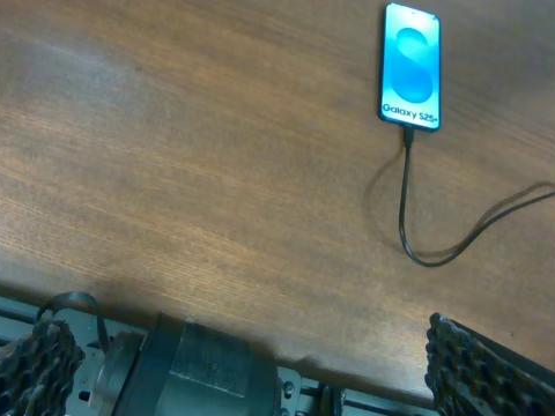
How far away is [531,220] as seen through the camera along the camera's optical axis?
45.5 cm

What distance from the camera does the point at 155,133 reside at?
348 mm

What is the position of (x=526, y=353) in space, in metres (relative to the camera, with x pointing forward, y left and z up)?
(0.411, -0.264, -0.154)

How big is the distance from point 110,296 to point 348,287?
0.22 metres

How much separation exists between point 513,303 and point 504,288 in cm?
1.9

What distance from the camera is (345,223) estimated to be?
384mm

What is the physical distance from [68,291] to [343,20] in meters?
0.41

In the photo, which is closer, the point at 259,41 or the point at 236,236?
the point at 236,236

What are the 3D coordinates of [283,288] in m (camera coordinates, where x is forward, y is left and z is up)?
(0.351, -0.005, -0.075)

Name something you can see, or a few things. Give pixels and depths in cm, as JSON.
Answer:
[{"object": "charger", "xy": [408, 136], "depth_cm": 42.9}, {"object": "phone", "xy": [411, 66], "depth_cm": 44.6}]

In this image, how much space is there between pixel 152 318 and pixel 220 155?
0.528 ft

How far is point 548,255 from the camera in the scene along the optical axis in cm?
45.0

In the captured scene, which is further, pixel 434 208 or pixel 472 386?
pixel 434 208

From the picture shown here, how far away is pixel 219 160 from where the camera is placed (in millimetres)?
361

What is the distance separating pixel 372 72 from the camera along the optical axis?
1.440 ft

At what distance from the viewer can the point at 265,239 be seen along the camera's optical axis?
356 mm

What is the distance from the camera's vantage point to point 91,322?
10.71 inches
